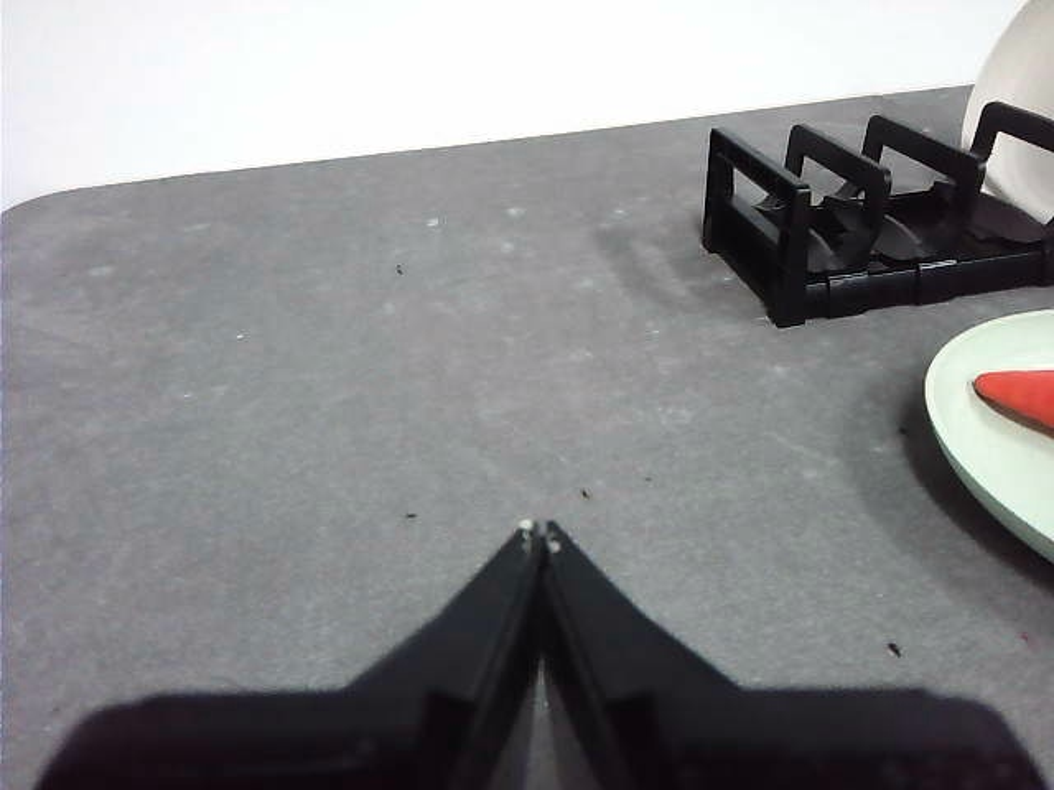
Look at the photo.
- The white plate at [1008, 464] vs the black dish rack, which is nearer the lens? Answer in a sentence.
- Between the white plate at [1008, 464] and the black dish rack, the one more in the foreground is the white plate.
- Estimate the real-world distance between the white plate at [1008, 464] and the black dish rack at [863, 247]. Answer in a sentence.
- Between the white plate at [1008, 464] and the black dish rack at [863, 247], the distance is 148 millimetres.
